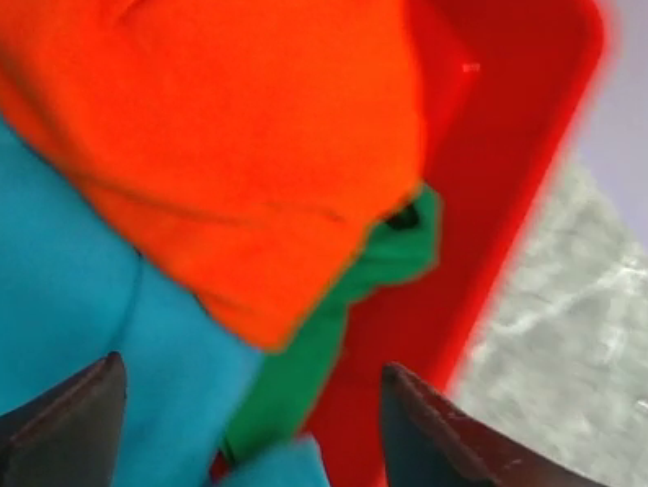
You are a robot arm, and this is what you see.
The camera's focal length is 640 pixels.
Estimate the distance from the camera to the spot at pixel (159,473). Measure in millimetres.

234 millimeters.

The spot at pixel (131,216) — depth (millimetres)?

204 millimeters.

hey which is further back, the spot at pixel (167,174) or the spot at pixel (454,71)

The spot at pixel (454,71).

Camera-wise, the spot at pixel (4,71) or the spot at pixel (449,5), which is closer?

The spot at pixel (4,71).

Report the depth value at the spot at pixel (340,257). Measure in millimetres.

262 millimeters.

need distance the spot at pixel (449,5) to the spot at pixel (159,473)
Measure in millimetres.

277 millimeters.

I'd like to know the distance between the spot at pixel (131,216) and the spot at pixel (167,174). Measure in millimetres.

18 millimeters.

